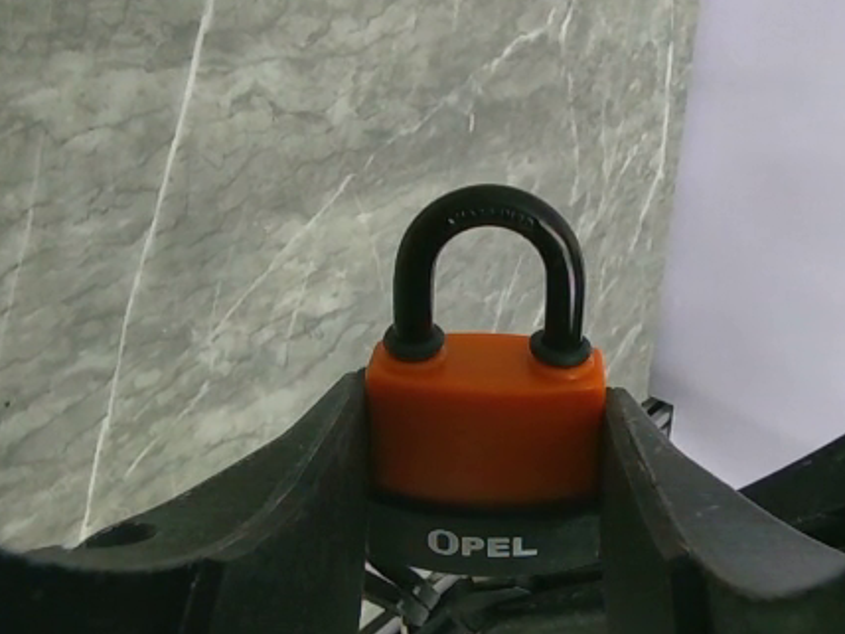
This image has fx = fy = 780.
From what you can see, is the small orange-red padlock located at (x=484, y=421) too wide to fit between fingers opened to 0.082 m? Return a boolean.
false
The small orange-red padlock located at (x=484, y=421) stays where it is. Does the shackle located at (x=484, y=204) need to move up or down in the image to get there?
down
